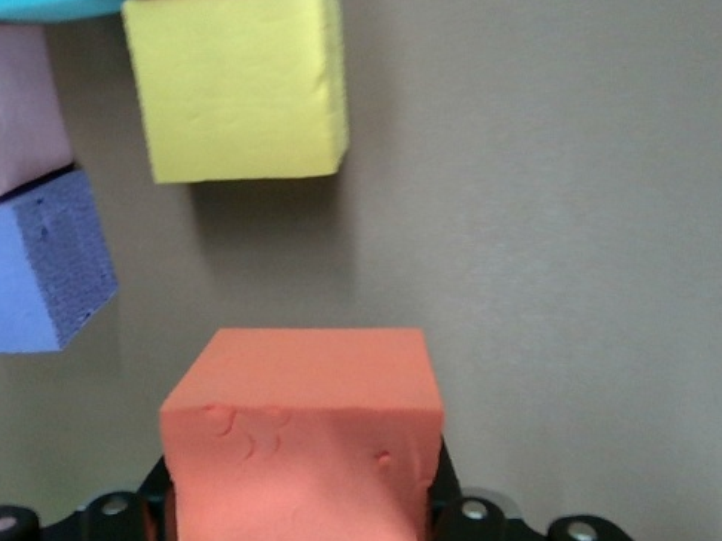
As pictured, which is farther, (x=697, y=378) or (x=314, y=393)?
(x=697, y=378)

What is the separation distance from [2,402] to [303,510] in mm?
260

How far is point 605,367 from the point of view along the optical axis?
280 millimetres

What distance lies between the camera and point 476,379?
0.29 m

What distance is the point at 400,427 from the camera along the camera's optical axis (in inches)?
4.77

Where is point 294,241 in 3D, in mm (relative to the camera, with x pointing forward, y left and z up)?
(263, 30, 13)

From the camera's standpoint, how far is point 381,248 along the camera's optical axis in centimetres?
26.2

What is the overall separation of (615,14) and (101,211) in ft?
0.77

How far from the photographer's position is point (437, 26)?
0.22 meters

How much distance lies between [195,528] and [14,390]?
0.770 feet

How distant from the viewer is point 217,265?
270 millimetres

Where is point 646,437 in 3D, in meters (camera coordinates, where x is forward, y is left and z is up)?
(0.294, -0.144, -0.084)

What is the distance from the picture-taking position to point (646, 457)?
0.30 m

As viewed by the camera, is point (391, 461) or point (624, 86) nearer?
point (391, 461)

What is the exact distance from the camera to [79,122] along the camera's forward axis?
0.25 meters

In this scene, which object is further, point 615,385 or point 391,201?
point 615,385

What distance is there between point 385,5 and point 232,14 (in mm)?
73
